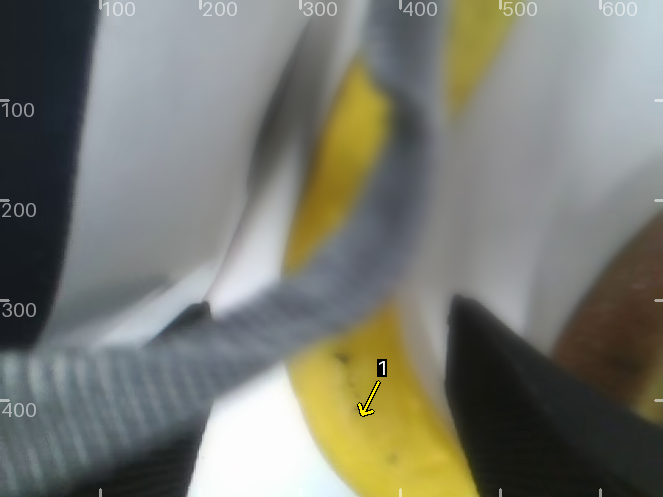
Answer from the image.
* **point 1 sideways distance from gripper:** Right by 10 mm
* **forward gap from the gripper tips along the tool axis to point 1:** 13 mm
